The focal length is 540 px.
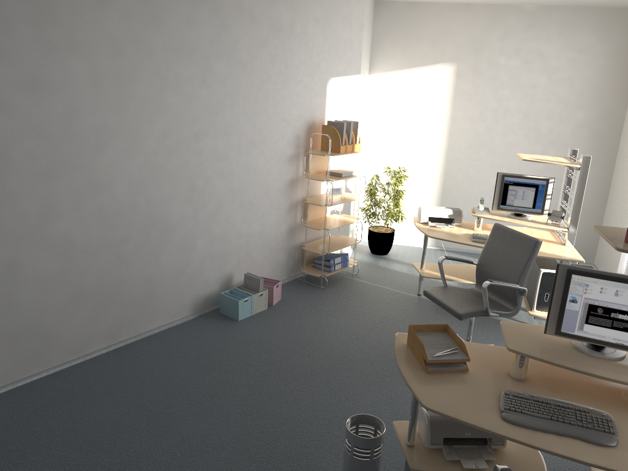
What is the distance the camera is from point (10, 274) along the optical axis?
3504 mm

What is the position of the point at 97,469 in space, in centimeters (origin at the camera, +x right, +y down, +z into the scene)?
(-119, 128, 297)

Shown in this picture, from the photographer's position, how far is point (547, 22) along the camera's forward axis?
6180mm

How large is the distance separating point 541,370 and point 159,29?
337cm

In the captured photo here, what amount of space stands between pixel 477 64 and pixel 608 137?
1.74 meters

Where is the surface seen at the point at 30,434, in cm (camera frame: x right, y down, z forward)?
(-168, 118, 322)

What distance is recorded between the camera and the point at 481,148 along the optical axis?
22.0 feet

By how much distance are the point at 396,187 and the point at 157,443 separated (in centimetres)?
434

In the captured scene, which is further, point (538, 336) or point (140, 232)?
point (140, 232)

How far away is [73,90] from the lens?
356 centimetres

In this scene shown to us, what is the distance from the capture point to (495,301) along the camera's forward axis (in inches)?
167

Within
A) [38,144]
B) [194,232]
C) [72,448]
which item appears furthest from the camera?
[194,232]

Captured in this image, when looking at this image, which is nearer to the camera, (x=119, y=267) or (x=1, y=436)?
(x=1, y=436)

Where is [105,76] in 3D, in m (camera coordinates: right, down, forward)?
(-1.42, -1.08, 3.70)

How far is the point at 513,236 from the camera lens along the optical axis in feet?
13.7

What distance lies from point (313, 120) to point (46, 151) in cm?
273

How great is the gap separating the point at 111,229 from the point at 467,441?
2.80 m

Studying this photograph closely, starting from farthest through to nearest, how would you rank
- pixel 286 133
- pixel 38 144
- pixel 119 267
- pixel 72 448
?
pixel 286 133, pixel 119 267, pixel 38 144, pixel 72 448

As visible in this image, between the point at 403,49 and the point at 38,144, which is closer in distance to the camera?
the point at 38,144

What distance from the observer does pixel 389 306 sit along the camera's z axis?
5.28 m

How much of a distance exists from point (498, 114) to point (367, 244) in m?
2.28

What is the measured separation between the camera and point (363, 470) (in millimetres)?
2829

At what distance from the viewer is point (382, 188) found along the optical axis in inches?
265
